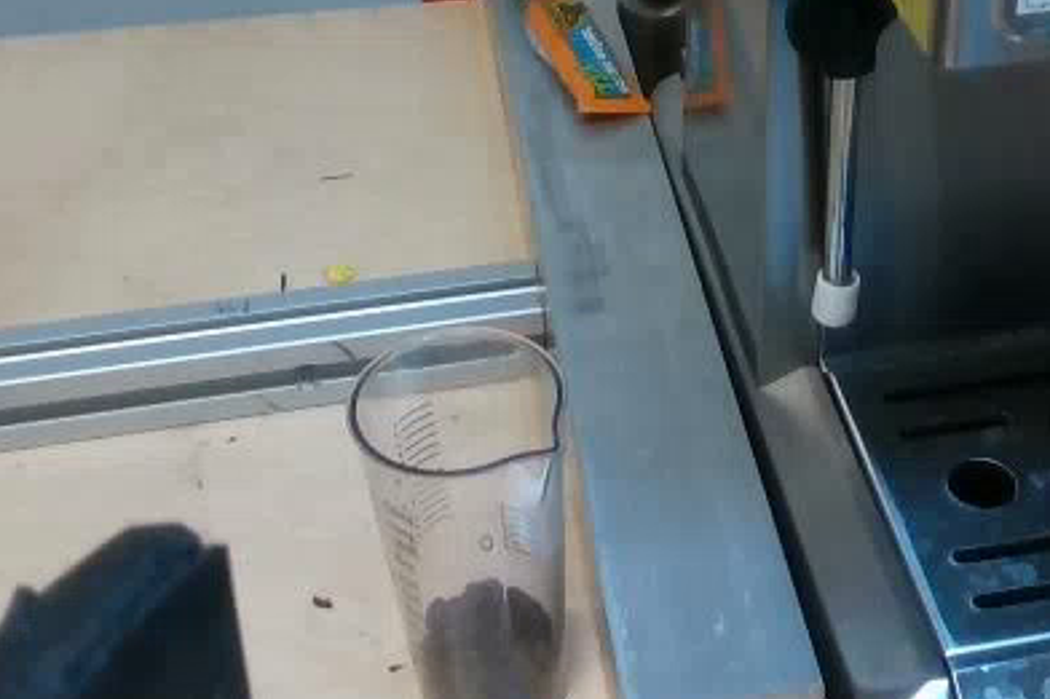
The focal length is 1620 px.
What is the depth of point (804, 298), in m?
0.473
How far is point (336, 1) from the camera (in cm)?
127.0
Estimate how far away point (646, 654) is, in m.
0.409
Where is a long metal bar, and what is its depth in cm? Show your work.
Position in the image: (70, 381)
Opposite edges: (173, 308), (189, 422)
Apparent span = √((189 − 173)² + (422 − 308)²) = 115 px
Physical span ≈ 3.8 cm
Distance from the camera = focal length × physical span / apparent span = 1620 × 3.8 / 115 = 53.5 cm
